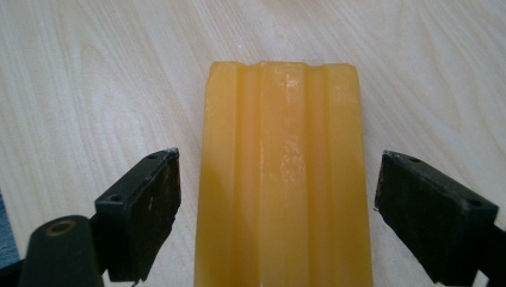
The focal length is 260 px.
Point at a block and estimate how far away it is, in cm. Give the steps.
Pixel: (284, 179)
Endpoints: (201, 174), (364, 174)
Size in pixels = 364 − 201 = 163 px
True size ≈ 7.1 cm
Distance from the camera = focal length × true size ÷ size in pixels = 260 × 7.1 ÷ 163 = 11.3 cm
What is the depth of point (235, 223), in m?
0.11
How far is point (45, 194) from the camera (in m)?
0.14
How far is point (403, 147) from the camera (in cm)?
14.2
